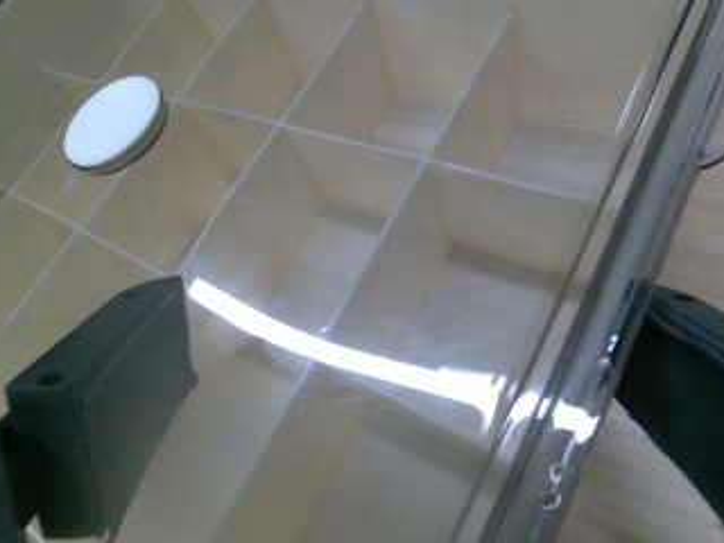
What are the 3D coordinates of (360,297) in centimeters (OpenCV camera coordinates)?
(0.0, 0.7, 13.4)

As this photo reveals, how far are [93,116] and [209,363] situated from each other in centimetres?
9.4

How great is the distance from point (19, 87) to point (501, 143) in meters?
0.237

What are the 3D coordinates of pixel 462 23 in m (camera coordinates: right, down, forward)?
(0.035, -0.085, 0.170)

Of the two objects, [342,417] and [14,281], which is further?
[14,281]

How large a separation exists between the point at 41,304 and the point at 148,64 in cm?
13.0

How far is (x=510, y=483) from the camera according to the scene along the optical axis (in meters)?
0.068

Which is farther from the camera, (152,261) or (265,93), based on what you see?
(265,93)

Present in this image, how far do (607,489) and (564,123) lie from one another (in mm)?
123

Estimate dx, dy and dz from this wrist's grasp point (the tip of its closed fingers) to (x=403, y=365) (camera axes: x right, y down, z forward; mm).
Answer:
(7, 25, 51)

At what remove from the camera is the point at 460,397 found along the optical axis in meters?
0.155

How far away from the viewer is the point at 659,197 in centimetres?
8.2

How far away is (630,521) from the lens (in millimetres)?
129

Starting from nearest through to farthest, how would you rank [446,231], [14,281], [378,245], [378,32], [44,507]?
[44,507] < [378,245] < [446,231] < [378,32] < [14,281]

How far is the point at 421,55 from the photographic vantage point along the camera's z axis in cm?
18.9

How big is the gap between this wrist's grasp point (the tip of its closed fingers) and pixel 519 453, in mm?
50

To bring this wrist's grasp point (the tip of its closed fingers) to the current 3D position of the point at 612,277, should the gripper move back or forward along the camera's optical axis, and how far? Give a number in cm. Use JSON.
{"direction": "back", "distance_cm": 3.7}

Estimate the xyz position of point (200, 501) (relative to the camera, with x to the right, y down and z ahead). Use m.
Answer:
(-0.055, 0.079, 0.167)

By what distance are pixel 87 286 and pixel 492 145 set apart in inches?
6.22

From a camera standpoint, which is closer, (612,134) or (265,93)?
(612,134)

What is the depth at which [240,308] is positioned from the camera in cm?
17.9

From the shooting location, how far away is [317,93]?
17.5 centimetres

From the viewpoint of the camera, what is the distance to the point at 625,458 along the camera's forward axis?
136mm

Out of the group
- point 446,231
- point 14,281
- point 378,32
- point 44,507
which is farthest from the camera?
point 14,281

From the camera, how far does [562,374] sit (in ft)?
0.240

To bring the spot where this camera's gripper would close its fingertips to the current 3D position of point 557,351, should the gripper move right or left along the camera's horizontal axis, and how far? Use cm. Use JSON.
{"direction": "right", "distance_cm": 2.3}

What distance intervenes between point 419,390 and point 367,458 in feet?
0.088
